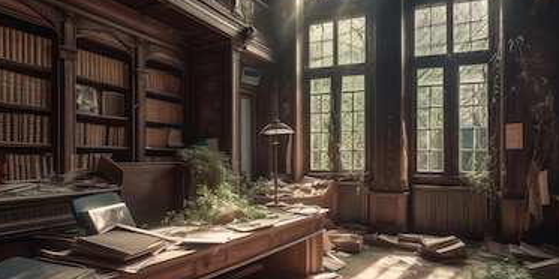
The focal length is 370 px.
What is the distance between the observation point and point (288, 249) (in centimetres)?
392

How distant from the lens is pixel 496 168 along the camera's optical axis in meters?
5.98

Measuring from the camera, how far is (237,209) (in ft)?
11.2

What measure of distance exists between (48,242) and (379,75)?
5.50 m

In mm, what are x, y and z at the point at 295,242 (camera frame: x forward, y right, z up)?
(3550, 167, -995)

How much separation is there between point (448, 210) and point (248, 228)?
465 cm

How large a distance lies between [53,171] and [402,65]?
18.3 ft

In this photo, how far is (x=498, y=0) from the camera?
616 cm

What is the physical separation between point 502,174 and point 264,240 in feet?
14.8

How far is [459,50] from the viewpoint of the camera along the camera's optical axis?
21.5 ft

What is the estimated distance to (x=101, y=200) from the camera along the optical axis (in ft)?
10.5

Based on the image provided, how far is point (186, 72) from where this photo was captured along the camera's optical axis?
6.35 m

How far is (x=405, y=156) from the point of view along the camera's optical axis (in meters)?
6.46

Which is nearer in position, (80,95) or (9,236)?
(9,236)

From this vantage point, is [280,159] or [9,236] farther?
[280,159]

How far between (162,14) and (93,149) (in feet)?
6.93

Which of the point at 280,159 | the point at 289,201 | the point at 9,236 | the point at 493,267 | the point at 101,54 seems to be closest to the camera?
the point at 9,236

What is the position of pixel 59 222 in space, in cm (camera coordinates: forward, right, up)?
(371, -216, -82)

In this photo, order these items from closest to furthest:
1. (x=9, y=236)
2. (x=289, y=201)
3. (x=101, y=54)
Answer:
(x=9, y=236), (x=101, y=54), (x=289, y=201)

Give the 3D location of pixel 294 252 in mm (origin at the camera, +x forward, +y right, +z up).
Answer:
(3897, 167, -1204)

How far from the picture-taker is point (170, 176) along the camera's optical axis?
5.14 metres

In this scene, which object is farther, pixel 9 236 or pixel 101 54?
pixel 101 54

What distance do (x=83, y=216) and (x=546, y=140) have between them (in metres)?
6.05
